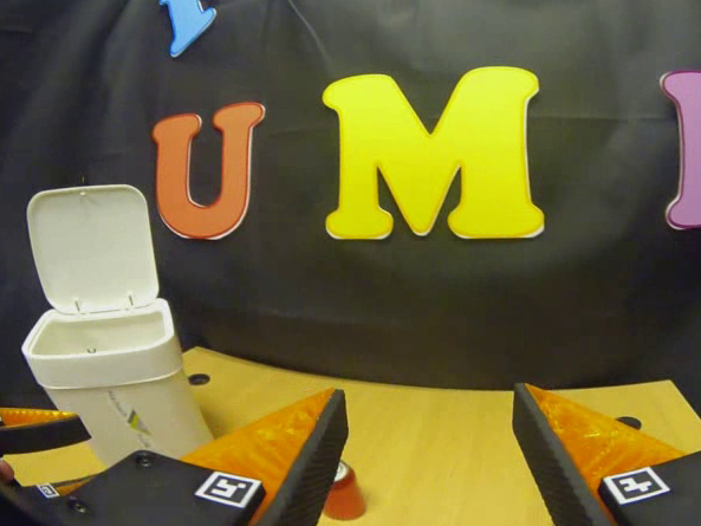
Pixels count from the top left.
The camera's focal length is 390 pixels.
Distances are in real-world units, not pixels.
the spot at pixel (642,216)–the spot at pixel (174,374) distance:
0.72 metres
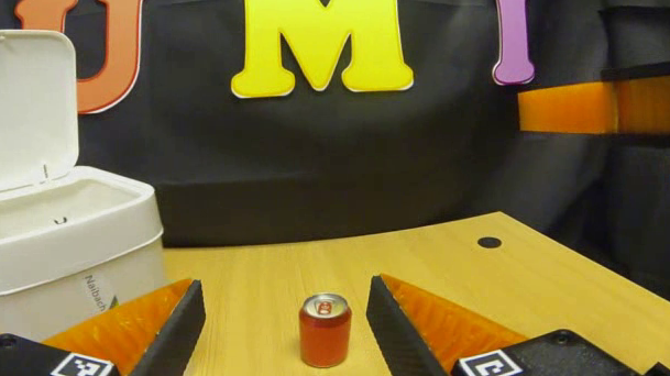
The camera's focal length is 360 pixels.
the spot at pixel (245,286)–the spot at pixel (98,123) distance:
0.44 metres
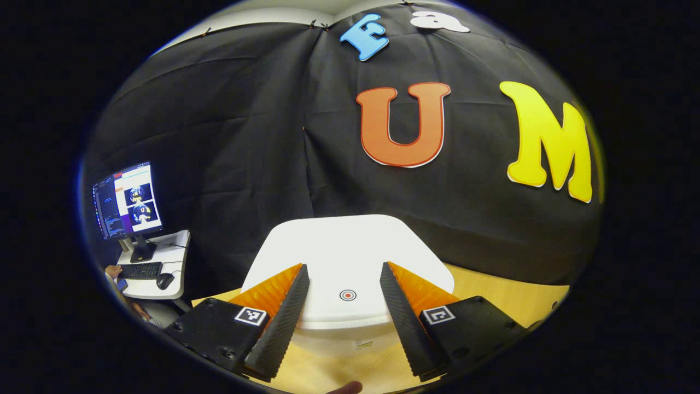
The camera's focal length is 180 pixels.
the spot at pixel (333,293)–the spot at pixel (493,198) distance:
0.43 metres
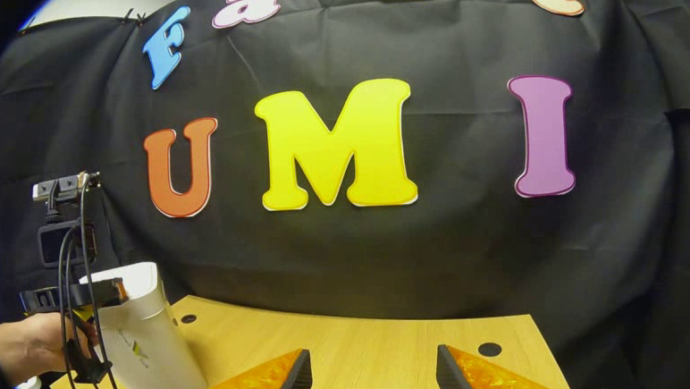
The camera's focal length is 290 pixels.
the spot at pixel (315,306)–the spot at pixel (399,81) distance:
0.68 metres
